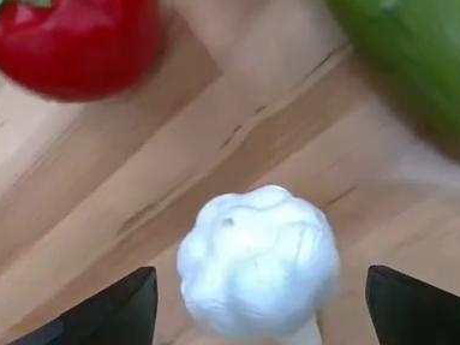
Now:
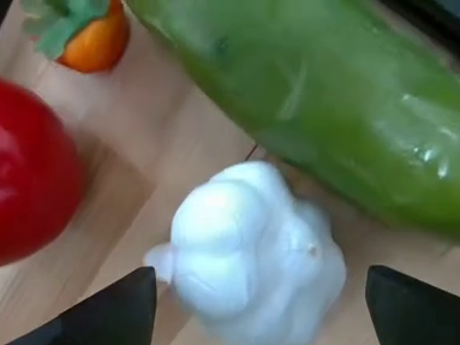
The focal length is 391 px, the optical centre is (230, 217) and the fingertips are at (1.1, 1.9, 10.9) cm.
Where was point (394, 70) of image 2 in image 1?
out of view
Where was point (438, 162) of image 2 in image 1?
out of view
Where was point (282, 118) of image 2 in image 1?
[383, 8]
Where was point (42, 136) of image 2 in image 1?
out of view
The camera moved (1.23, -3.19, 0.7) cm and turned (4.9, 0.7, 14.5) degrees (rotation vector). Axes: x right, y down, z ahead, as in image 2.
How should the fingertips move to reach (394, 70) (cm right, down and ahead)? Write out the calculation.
Same point in image 1: out of view, so can't triangulate
Estimated depth ~ 10.7 cm
Right of the camera = (x - centre x) * depth / focal length = (394 - 230) * 10.7 / 391 = 4.5 cm
Down from the camera = (y - centre y) * depth / focal length = (70 - 217) * 10.7 / 391 = -4.0 cm
From the fingertips = (right, down, depth) - fingertips = (4.5, -4.0, 10.7) - (1.1, 1.9, 10.9) = (3.4, -5.9, -0.2) cm
Between the fingers? no
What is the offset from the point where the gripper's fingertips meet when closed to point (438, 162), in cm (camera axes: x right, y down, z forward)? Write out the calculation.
Same point in image 1: out of view, so can't triangulate
Estimated depth ~ 10.4 cm
Right of the camera = (x - centre x) * depth / focal length = (438 - 230) * 10.4 / 391 = 5.5 cm
Down from the camera = (y - centre y) * depth / focal length = (162 - 217) * 10.4 / 391 = -1.5 cm
From the fingertips = (right, down, depth) - fingertips = (5.5, -1.5, 10.4) - (1.1, 1.9, 10.9) = (4.4, -3.4, -0.5) cm
Between the fingers? no
